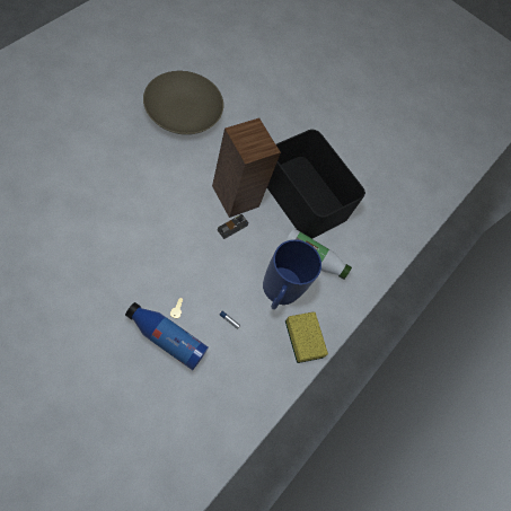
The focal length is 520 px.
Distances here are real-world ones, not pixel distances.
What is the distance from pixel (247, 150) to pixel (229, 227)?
around 185 mm
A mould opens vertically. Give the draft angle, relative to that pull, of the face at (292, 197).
around 0 deg
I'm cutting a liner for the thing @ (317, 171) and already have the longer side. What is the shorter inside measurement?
around 122 mm
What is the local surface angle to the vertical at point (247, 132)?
around 90 deg
